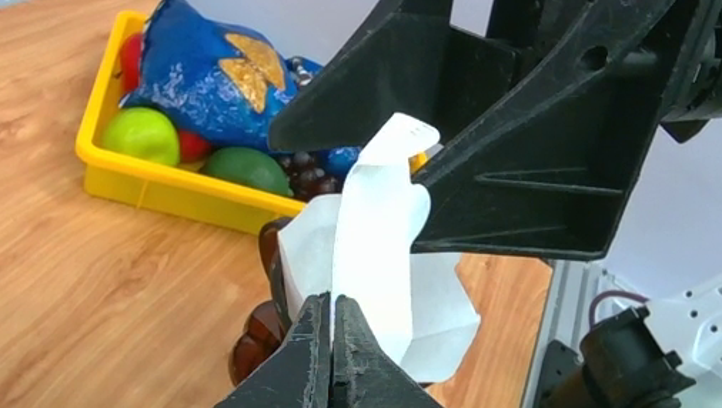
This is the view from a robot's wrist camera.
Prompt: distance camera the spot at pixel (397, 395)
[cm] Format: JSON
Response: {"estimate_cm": 8.6}

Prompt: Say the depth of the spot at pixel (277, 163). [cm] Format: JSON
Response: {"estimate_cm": 60.7}

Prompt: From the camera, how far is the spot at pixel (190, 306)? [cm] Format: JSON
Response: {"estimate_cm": 51.8}

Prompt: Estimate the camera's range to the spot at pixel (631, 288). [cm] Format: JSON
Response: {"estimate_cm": 87.5}

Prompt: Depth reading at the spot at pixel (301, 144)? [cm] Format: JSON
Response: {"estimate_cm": 24.9}

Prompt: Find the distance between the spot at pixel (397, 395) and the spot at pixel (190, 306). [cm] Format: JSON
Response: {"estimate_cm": 46.2}

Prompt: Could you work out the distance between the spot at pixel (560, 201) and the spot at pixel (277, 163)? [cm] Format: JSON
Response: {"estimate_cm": 43.2}

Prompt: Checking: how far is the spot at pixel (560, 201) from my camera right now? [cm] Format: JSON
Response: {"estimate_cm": 20.2}

